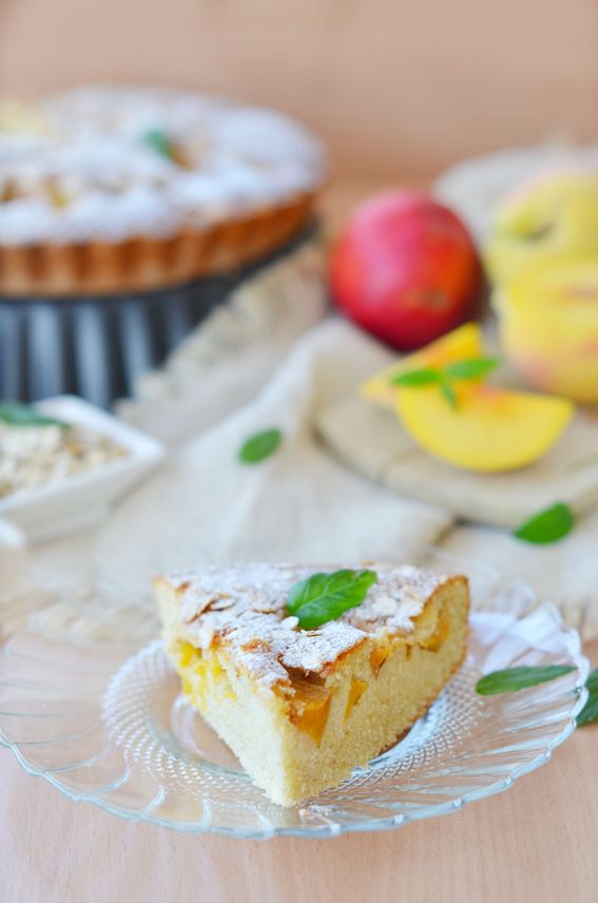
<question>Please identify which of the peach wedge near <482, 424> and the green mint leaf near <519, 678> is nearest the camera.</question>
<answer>green mint leaf</answer>
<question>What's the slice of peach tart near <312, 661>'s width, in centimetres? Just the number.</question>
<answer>8.8</answer>
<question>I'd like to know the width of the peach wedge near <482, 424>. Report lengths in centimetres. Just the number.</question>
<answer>3.6</answer>
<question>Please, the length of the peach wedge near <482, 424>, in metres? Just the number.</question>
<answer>0.067</answer>
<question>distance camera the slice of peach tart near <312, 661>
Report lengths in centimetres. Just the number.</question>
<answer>46.9</answer>
